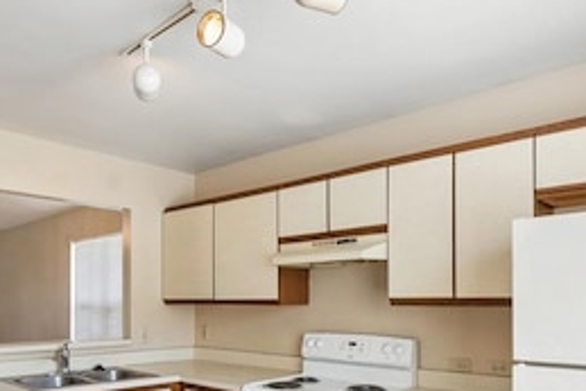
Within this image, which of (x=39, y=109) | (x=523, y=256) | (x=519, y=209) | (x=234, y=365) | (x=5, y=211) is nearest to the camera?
(x=523, y=256)

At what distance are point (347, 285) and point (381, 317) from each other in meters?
0.30

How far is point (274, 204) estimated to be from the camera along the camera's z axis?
10.9ft

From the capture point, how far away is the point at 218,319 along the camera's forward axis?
13.0ft

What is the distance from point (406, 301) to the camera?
2.61 m

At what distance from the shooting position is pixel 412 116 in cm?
319

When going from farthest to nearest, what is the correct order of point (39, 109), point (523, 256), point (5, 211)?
point (5, 211)
point (39, 109)
point (523, 256)

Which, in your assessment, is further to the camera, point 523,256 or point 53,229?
point 53,229

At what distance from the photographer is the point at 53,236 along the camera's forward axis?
16.6 ft

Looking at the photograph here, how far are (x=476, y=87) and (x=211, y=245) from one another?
188 cm

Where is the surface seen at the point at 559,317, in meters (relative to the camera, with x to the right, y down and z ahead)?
(0.87, 0.43, 1.78)

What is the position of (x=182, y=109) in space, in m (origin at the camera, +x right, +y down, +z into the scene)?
(-0.63, -0.44, 3.00)

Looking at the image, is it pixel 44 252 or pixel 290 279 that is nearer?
pixel 290 279

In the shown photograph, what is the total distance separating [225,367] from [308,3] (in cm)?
277

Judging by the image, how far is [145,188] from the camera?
3994mm

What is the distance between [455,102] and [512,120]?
334 millimetres

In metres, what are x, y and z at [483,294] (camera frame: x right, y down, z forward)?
(0.82, 0.47, 2.38)

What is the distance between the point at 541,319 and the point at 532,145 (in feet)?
2.71

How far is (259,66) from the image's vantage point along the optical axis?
8.33 feet

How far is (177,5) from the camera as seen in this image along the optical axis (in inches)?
78.8

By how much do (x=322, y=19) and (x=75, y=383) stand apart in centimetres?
245

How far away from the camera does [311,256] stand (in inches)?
114

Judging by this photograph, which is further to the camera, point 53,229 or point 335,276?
point 53,229
